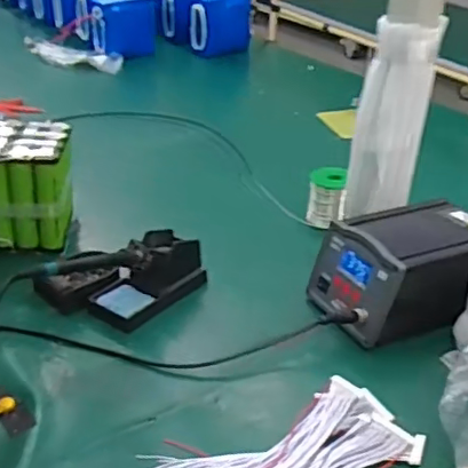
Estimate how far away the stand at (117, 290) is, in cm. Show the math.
Opposite edges: (46, 302), (198, 240)
Real span: about 20.8 cm
Span in pixels = sqrt((198 - 46)^2 + (302 - 240)^2) = 164 px
Focal length: about 650 px
Depth = focal length * real span / span in pixels = 650 * 20.8 / 164 = 82.4 cm
